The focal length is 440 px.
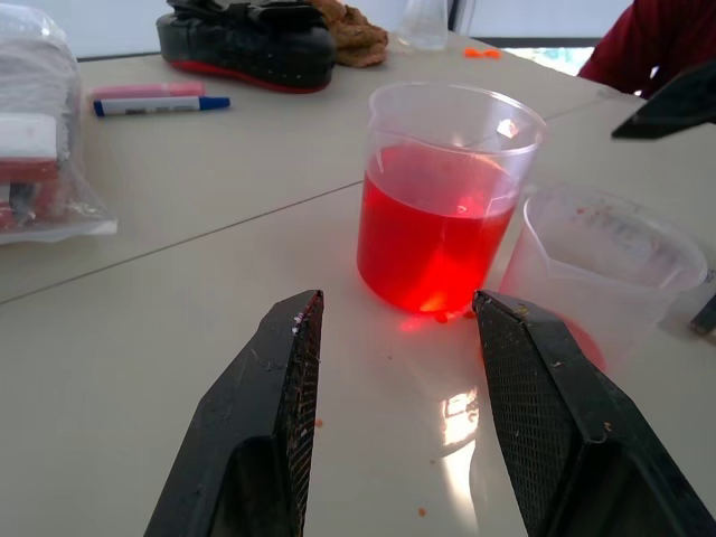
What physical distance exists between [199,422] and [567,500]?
5.3 centimetres

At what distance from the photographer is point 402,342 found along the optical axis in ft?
0.879

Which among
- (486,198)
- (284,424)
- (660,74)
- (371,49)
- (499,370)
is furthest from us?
(660,74)

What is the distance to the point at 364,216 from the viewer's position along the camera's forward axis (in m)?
0.262

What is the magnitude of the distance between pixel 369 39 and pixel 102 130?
39.2 centimetres

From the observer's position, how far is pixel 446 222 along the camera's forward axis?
0.748 ft

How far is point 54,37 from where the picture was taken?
1.224ft

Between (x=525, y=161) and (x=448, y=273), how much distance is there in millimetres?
71

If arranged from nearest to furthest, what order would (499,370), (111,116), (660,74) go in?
(499,370)
(111,116)
(660,74)

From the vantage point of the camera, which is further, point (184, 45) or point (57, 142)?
point (184, 45)

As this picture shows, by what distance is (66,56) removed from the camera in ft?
1.223

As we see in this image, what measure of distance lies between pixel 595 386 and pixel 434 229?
172 mm

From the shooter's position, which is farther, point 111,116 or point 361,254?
point 111,116

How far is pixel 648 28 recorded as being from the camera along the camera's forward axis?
84.7 centimetres

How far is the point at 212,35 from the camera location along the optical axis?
1.662 ft

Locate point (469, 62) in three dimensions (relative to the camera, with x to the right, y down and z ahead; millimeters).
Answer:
(195, -365, 778)

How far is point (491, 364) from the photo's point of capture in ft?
0.301

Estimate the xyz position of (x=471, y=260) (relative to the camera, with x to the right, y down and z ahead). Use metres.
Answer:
(0.063, -0.005, 0.248)

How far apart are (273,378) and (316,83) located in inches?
20.89

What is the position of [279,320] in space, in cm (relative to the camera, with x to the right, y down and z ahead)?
(-1.4, 0.9, 8.0)

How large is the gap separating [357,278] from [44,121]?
21.4cm

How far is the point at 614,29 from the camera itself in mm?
893

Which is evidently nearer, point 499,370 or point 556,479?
point 556,479
